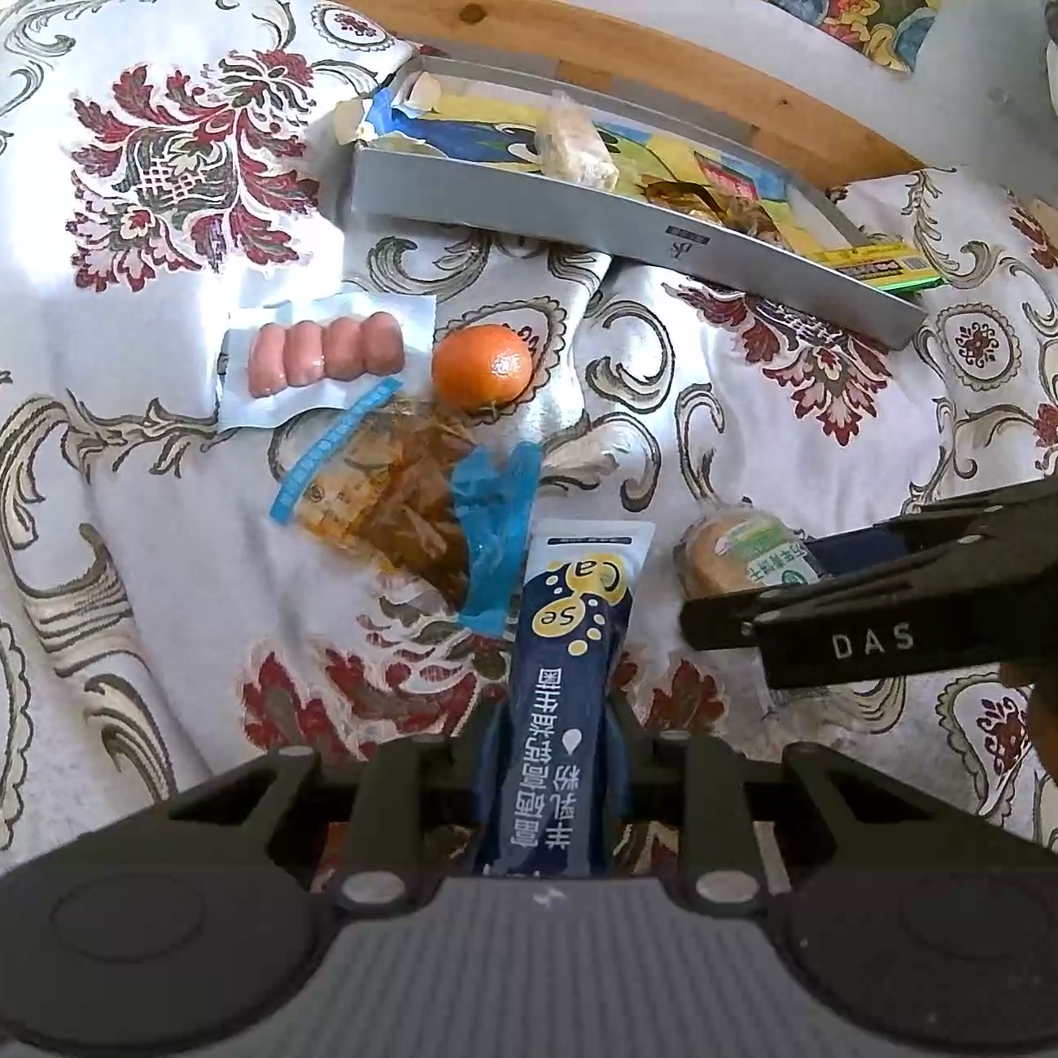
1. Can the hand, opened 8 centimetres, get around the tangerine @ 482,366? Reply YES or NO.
YES
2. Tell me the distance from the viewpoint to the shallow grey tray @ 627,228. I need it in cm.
About 26.4 centimetres.
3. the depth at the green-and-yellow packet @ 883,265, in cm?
About 32.6 centimetres.
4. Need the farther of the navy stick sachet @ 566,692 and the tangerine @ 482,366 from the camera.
The tangerine is the farther one.
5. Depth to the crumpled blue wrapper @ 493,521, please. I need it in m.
The depth is 0.203 metres.
